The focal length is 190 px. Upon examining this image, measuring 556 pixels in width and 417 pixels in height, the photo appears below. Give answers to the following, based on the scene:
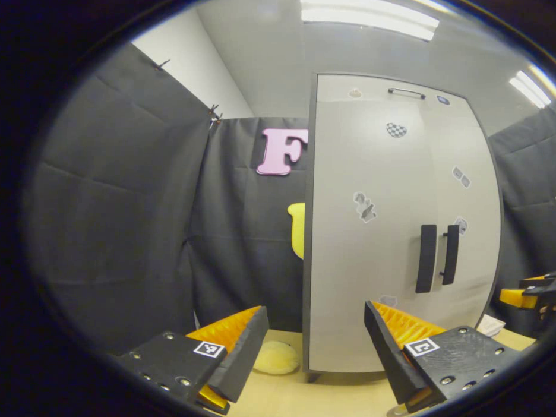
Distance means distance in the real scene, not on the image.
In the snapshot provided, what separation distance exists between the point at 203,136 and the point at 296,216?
0.781m

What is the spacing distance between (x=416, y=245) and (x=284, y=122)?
1064 millimetres

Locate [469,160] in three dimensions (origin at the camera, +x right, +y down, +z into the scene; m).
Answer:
(0.492, -0.154, 0.291)

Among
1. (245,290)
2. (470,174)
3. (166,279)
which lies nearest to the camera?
(470,174)

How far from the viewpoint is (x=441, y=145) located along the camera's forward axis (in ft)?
1.046

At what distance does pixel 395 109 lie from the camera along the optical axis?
34.7 cm

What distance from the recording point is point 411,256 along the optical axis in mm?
294

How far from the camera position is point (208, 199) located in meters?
0.929

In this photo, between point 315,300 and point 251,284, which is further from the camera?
point 251,284

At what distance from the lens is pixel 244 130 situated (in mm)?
1071

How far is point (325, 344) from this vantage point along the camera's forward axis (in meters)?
0.316

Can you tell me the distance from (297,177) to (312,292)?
2.363 ft

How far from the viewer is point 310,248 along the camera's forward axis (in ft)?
1.180

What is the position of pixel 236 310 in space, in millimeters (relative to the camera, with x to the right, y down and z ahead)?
(-228, 553, 785)

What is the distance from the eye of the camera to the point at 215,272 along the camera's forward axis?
0.831 meters

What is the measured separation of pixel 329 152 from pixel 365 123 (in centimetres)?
12.4

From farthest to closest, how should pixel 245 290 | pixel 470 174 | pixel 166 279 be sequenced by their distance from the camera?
pixel 245 290, pixel 166 279, pixel 470 174

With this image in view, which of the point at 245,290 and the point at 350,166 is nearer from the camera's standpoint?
the point at 350,166

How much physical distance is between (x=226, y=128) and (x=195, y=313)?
48.04 inches

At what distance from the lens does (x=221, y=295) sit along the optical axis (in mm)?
805

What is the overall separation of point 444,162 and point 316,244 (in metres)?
0.385

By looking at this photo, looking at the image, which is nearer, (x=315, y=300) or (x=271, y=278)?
(x=315, y=300)

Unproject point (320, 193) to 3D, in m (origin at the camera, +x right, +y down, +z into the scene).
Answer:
(0.083, -0.033, 0.368)
